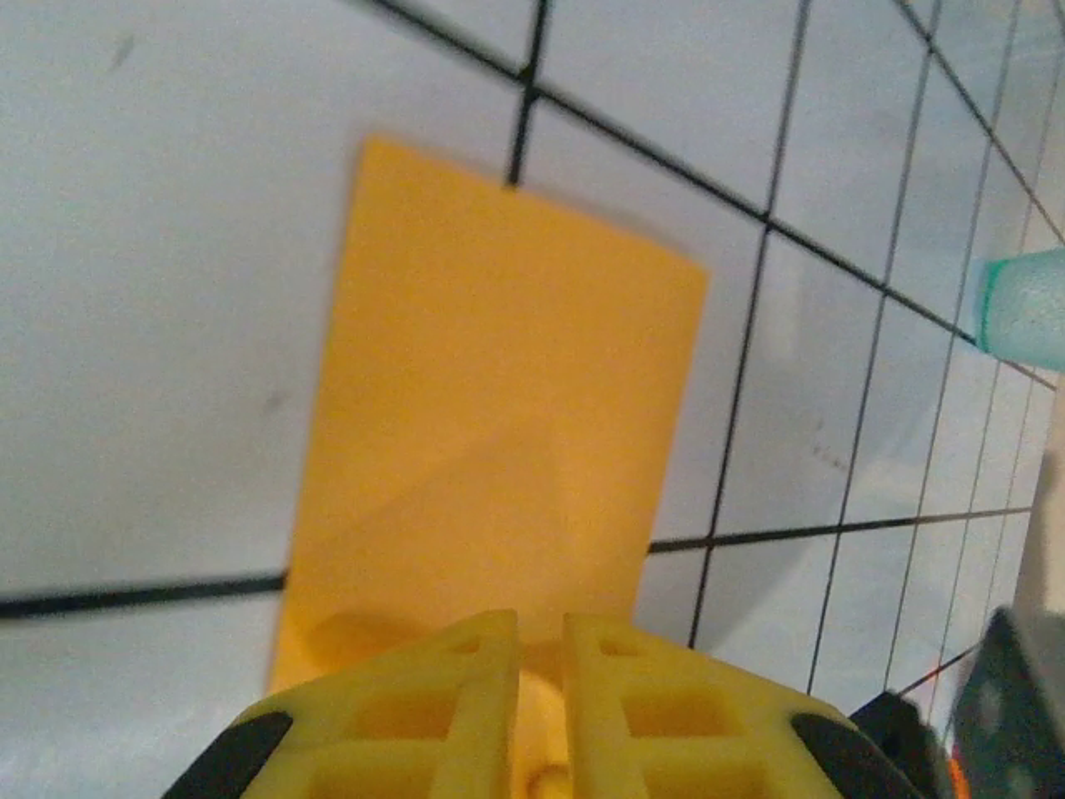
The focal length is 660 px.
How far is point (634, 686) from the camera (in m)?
0.070
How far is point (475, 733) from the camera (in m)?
0.061
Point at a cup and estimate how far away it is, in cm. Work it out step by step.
Pixel: (1024, 307)
Edge pixels: (1015, 255), (1015, 363)
Apparent span = 363 − 255 = 108 px
Real span ≈ 5.8 cm
Distance = focal length × real span ÷ apparent span = 660 × 5.8 ÷ 108 = 35.4 cm
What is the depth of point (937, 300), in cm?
31.4
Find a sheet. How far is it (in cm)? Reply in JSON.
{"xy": [501, 418], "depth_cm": 14.0}
